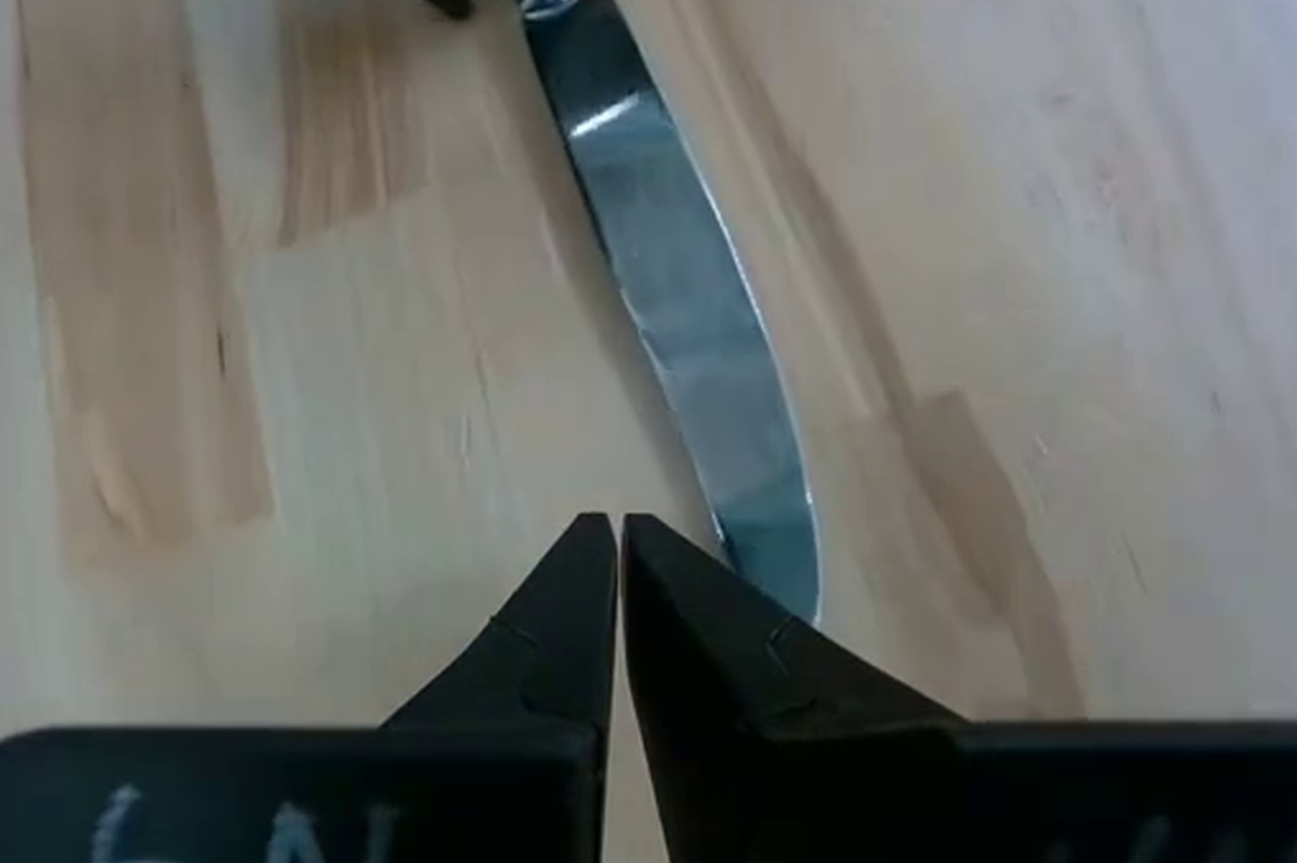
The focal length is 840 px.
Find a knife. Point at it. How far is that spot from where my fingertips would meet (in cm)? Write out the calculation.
Where the fingertips would meet: at (630, 560), depth: about 10.9 cm
Knife: at (667, 243), depth: about 13.4 cm
Forward = object depth - fingertip depth = 13.4 - 10.9 = 2.5 cm
Right of the fingertips: about 0.8 cm
Down from the fingertips: about -4.6 cm
Straight-line distance = sqrt(forward^2 + right^2 + down^2) = sqrt(2.5^2 + 0.8^2 + (-4.6)^2) = 5.3 cm
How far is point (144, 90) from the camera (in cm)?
17.2
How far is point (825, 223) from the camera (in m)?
0.132
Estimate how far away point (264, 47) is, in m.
0.167
